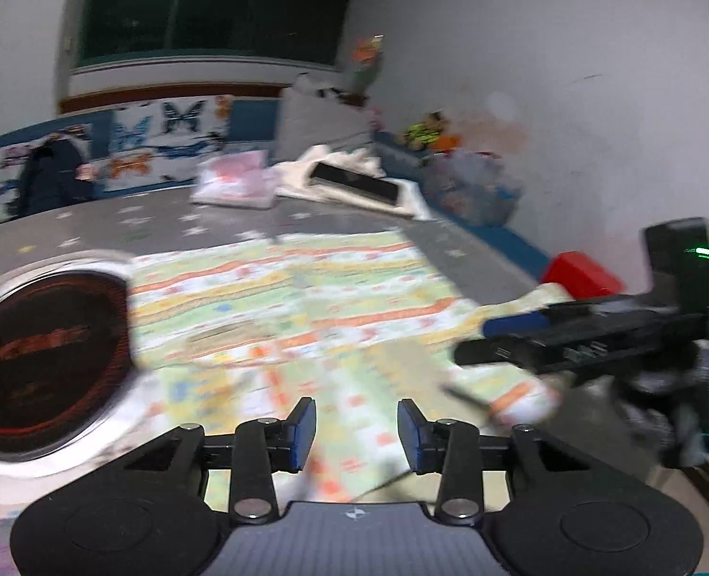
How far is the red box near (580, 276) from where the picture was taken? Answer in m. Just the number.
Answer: 1.084
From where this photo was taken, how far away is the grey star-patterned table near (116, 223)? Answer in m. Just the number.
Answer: 0.394
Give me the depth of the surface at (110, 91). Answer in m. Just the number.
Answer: 1.423
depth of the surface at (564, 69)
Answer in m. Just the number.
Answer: 1.179
